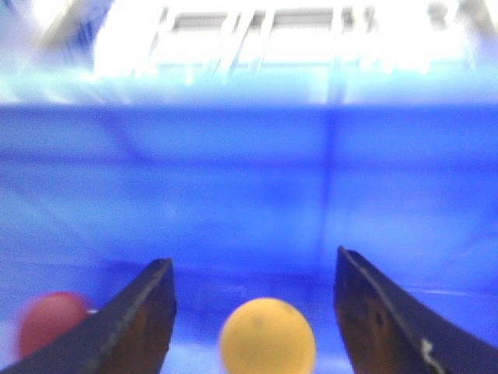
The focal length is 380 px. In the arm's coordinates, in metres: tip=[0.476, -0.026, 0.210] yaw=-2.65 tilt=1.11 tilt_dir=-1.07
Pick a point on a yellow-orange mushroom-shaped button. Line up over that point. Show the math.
Yellow-orange mushroom-shaped button: at (267, 338)
Going straight down, the gripper lands at: (262, 352)
Offset right in the picture ≈ 0.002 m
Offset up in the picture ≈ 0.004 m
Picture right, in the arm's axes = (cos(yaw), sin(yaw)) = (cos(-2.65), sin(-2.65)) = (-0.882, -0.472)
Picture up, in the arm's axes = (-sin(yaw), cos(yaw)) = (0.472, -0.882)
Move = offset right × picture right + offset up × picture up = 0.002 × (-0.882, -0.472) + 0.004 × (0.472, -0.882) = (0.000, -0.004) m
Goal = tip + move = (0.476, -0.026) + (0.000, -0.004) = (0.476, -0.030) m
Distance to move = √(0.000² + (-0.004)²) = 0.004 m
Already lined up (within 0.02 m)? 0.004 < 0.02, so yes
